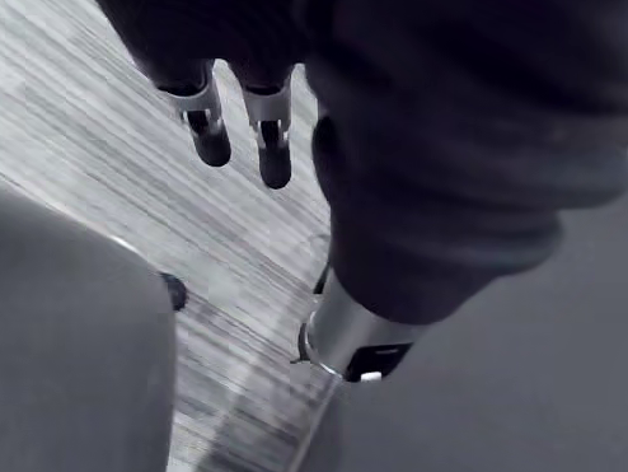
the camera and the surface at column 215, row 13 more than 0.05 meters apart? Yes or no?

Yes

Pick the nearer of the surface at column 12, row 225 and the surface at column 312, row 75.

surface at column 312, row 75

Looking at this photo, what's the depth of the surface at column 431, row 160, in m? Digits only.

0.067

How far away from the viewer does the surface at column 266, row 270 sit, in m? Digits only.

0.688

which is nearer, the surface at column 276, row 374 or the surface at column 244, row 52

surface at column 244, row 52

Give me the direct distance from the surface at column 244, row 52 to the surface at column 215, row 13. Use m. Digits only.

0.011

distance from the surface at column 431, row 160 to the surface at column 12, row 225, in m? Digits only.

0.142

